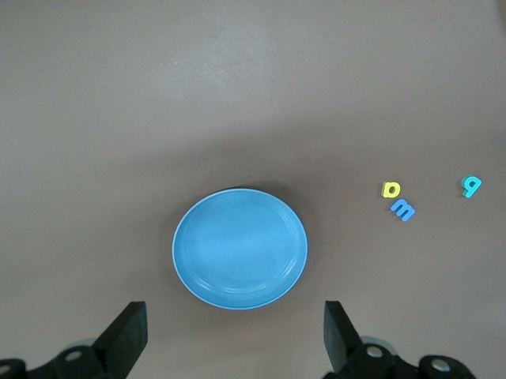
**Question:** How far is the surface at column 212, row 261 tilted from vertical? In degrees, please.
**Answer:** 88

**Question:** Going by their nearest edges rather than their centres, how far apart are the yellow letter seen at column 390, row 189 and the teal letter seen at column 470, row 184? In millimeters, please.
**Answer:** 96

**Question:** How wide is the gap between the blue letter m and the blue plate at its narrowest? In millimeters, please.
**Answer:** 138

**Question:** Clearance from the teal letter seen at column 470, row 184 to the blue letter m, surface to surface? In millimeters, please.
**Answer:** 79

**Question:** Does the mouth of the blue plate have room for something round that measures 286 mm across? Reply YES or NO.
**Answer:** NO.

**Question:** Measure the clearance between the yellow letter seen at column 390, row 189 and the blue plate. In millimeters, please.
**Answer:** 129

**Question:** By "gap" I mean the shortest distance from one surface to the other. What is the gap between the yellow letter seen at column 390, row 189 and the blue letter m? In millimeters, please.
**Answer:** 8

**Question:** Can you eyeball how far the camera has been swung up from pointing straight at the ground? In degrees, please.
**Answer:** 16

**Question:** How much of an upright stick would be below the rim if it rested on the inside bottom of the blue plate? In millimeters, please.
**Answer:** 19

